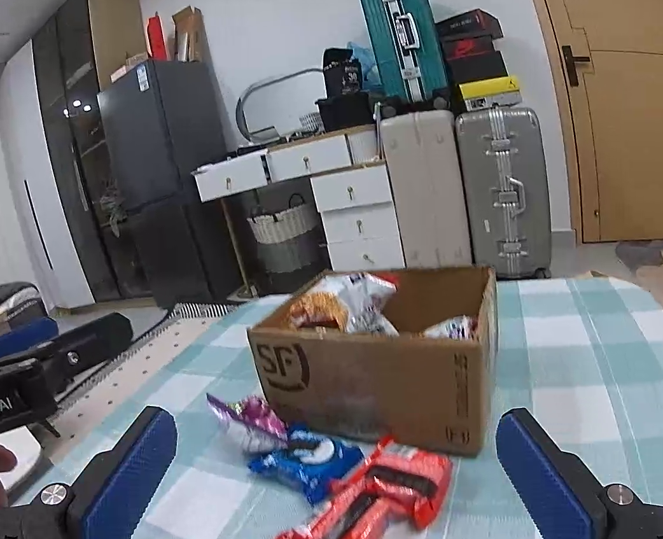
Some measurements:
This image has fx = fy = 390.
I'm trying to tell which is farther from the camera, the blue cookie packet at (305, 459) or the purple packet at (247, 417). Use a full sentence.
Answer: Of the blue cookie packet at (305, 459) and the purple packet at (247, 417), the one with the larger depth is the purple packet.
The brown SF cardboard box at (376, 379) vs the surface at (627, 146): is the first one nearer the camera? Write 1 for yes and 0 for no.
Answer: 1
Find the depth of the surface at (51, 162). Use a full sentence.
Answer: The surface at (51, 162) has a depth from the camera of 2.374 metres.
What's the depth of the surface at (612, 426) in this frame? Use a full sentence.
Answer: The surface at (612, 426) appears at a camera distance of 0.244 metres.
How far from the camera would you say the surface at (53, 214) is? Use a full sentence.
Answer: The distance between the lens and the surface at (53, 214) is 2.552 metres.
Quick one: the surface at (35, 218) nearer the lens than the surface at (429, 528)? Write 1 for yes and 0 for no.
Answer: 0
Let me know the depth of the surface at (303, 15). Use a full sentence.
Answer: Along the camera's viewing axis, the surface at (303, 15) is 1.905 metres out.
